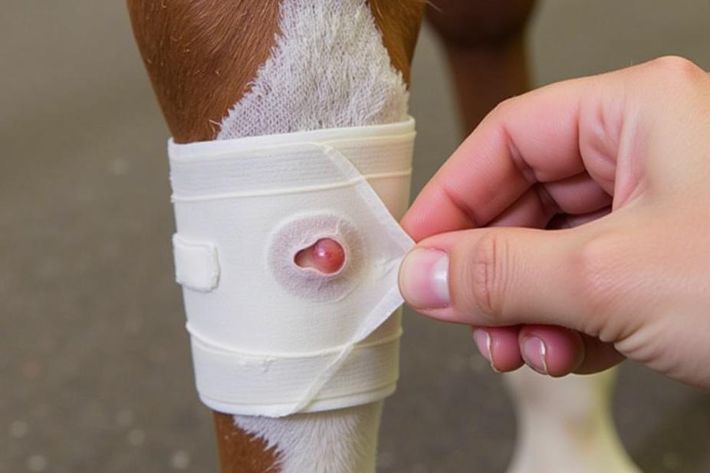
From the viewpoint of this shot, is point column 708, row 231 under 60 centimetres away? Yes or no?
Yes.

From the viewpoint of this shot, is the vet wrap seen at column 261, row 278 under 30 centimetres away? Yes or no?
No.

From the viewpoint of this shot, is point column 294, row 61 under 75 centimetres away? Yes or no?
Yes.

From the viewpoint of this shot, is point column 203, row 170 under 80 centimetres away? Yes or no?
Yes.

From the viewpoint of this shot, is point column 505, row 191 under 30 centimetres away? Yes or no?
No.

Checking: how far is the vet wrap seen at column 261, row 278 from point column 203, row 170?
4 centimetres.

